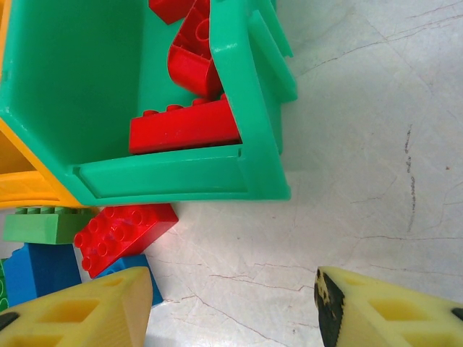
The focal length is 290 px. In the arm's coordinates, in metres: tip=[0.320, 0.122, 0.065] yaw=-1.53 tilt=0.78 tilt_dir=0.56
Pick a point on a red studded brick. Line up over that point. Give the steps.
Red studded brick: at (124, 231)
Where the gripper would land: (281, 264)
Offset right in the image ≈ -0.083 m
Offset up in the image ≈ 0.016 m
Image right, in the arm's axes = (cos(yaw), sin(yaw)) = (cos(-1.53), sin(-1.53)) = (0.041, -0.999)
Image up, in the arm's axes = (-sin(yaw), cos(yaw)) = (0.999, 0.041)
Move = offset right × image right + offset up × image up = -0.083 × (0.041, -0.999) + 0.016 × (0.999, 0.041) = (0.013, 0.084) m
Target = tip + move = (0.320, 0.122) + (0.013, 0.084) = (0.333, 0.206) m
Length of the move = √(0.013² + 0.084²) = 0.085 m
Already lined up (within 0.02 m)? 0.085 ≥ 0.02, so no
